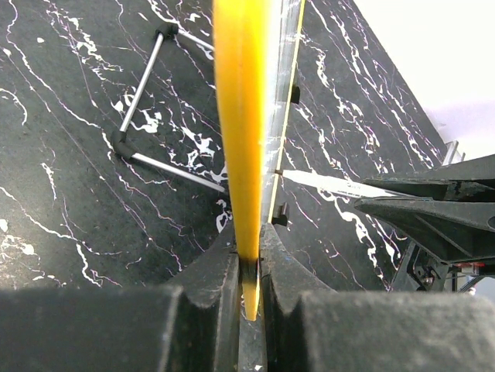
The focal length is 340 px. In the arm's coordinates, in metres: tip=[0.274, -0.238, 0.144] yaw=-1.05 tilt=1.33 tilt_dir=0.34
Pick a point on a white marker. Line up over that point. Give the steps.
White marker: pixel (346, 187)
Where the gripper would land: (145, 269)
Offset right in the picture ≈ 0.087 m
Offset up in the picture ≈ 0.045 m
Picture right, in the arm's axes = (cos(yaw), sin(yaw)) = (cos(-1.05), sin(-1.05)) = (0.498, -0.867)
Picture up, in the arm's axes = (-sin(yaw), cos(yaw)) = (0.867, 0.498)
Move = offset right · picture right + offset up · picture up = 0.087 · (0.498, -0.867) + 0.045 · (0.867, 0.498) = (0.082, -0.053) m
Target = tip + move = (0.274, -0.238) + (0.082, -0.053) = (0.356, -0.291) m
Length of the move = √(0.082² + (-0.053)²) = 0.098 m
Lined up before the move (within 0.02 m)? 0.098 ≥ 0.02, so no
